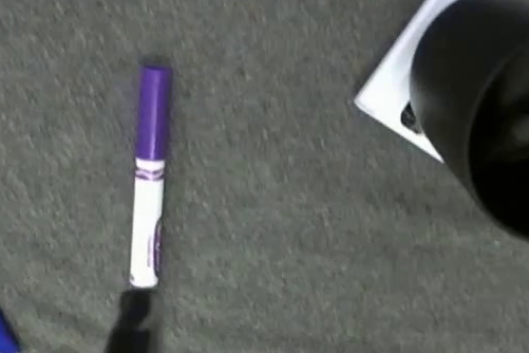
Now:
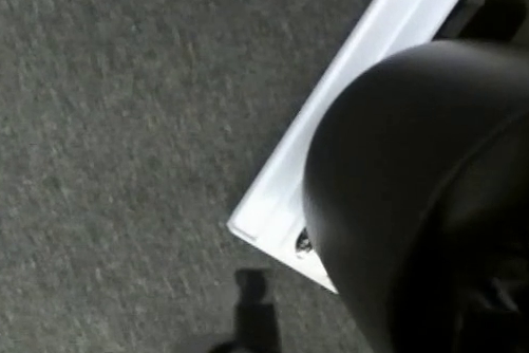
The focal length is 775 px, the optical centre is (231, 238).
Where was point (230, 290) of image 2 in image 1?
[352, 147]
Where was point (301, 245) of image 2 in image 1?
[405, 115]
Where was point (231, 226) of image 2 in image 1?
[357, 103]
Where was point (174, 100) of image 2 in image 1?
[324, 16]
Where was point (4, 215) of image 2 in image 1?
[207, 92]
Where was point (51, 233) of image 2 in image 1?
[236, 105]
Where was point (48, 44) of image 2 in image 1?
out of view
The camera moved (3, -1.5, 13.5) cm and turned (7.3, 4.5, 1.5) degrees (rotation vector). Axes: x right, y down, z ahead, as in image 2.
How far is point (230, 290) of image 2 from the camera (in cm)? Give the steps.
Same point in image 1: (352, 147)
Lens distortion: small
Without the rotation = (352, 147) rotated by (-7.3, -4.5, -1.5) degrees = (288, 244)
Disparity in x = 288 - 230 = 58 px
Pixels from centre = 288 - 231 = 57 px
Depth = (focal length × move right - pixels from centre × move ahead) / disparity = (775 × 3 - 57 × 13.5) / 58 = (2325 - 769.5) / 58 = 1555.5 / 58 = 26.8 cm
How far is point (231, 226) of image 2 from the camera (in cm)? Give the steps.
Same point in image 1: (357, 103)
Lens distortion: small
Without the rotation = (357, 103) rotated by (-7.3, -4.5, -1.5) degrees = (292, 202)
Disparity in x = 292 - 231 = 61 px
Pixels from centre = 292 - 231 = 61 px
Depth = (focal length × move right - pixels from centre × move ahead) / disparity = (775 × 3 - 61 × 13.5) / 61 = (2325 - 823.5) / 61 = 1501.5 / 61 = 24.6 cm
